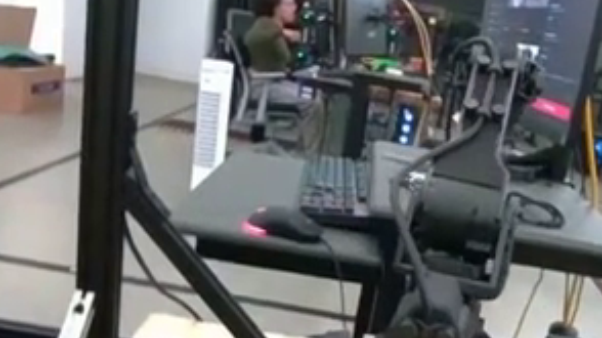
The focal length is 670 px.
Point (105, 248) sits 27.3 in from the camera.
Relative to the camera, point (127, 76) sits at a depth of 25.6 in.
The segment joining point (555, 255) and point (549, 132) has a length of 7.7 in.
The range from the camera to point (64, 224) is 140.8 in.
From the lens, point (549, 132) is about 40.0 in away.
Of point (21, 142) and point (97, 259), the one sitting further away is point (21, 142).
From the viewpoint of this photo, point (555, 255) is 39.3 in away.
The actual distance between point (64, 224) and point (105, 248) is close to 120.4 in.
